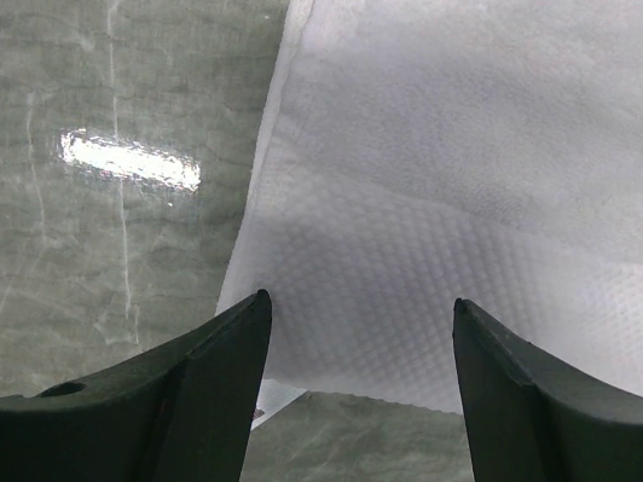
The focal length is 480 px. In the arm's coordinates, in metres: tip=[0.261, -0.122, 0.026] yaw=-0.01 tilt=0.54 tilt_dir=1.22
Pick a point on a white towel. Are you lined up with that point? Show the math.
White towel: pixel (527, 138)
Where the gripper would land: (357, 297)
Gap right in the image ≈ 0.053 m
Gap up in the image ≈ 0.051 m
Image right, in the arm's axes = (cos(yaw), sin(yaw)) = (cos(-0.01), sin(-0.01)) = (1.000, -0.010)
Image up, in the arm's axes = (-sin(yaw), cos(yaw)) = (0.010, 1.000)
Move = gap right · image right + gap up · image up = 0.053 · (1.000, -0.010) + 0.051 · (0.010, 1.000) = (0.054, 0.050) m
New position = tip + move = (0.261, -0.122) + (0.054, 0.050) = (0.315, -0.072) m
Length of the move = √(0.054² + 0.050²) = 0.074 m
Lined up (within 0.02 m)? 0.074 ≥ 0.02, so no
